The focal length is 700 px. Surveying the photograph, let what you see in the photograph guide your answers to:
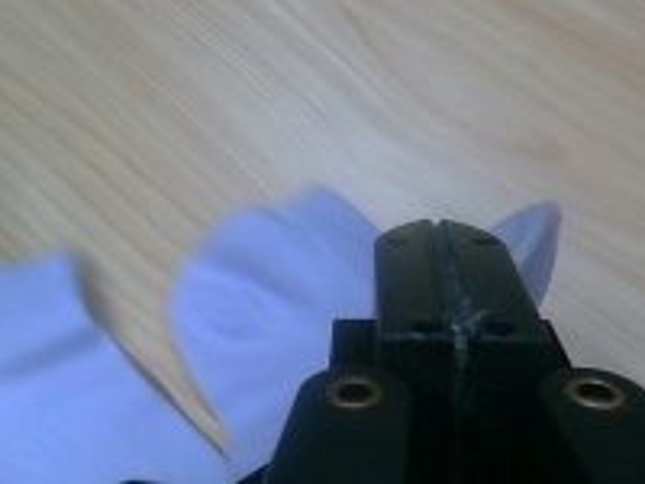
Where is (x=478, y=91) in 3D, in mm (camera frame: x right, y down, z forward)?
(55, -53, 245)

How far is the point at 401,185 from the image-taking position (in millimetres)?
232

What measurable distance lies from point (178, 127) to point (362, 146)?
0.213 feet

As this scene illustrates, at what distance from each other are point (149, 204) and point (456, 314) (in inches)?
6.75

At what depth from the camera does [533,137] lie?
236 millimetres

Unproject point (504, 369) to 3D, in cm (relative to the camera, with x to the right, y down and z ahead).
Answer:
(2.1, 1.4, 7.8)

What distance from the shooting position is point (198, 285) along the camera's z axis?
222mm

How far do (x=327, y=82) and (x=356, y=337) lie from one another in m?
0.177

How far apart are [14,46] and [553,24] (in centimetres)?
20.2

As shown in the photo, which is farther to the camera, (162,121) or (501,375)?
(162,121)

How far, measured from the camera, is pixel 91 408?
8.07 inches

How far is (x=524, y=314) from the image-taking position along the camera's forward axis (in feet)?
0.270

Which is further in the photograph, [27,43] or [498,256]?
[27,43]

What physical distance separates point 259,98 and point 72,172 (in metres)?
0.069

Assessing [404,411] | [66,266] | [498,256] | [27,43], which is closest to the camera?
[404,411]

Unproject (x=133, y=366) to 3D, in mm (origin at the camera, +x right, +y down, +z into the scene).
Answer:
(-55, 37, 210)

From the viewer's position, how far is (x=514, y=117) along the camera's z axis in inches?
9.43

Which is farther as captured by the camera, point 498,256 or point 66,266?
point 66,266

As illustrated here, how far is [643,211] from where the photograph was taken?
22.1 cm

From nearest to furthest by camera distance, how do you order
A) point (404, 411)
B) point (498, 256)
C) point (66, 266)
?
point (404, 411)
point (498, 256)
point (66, 266)

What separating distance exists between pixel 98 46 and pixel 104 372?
12.8 centimetres

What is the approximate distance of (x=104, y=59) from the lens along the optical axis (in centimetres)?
26.5

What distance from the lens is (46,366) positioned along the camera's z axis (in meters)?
0.209
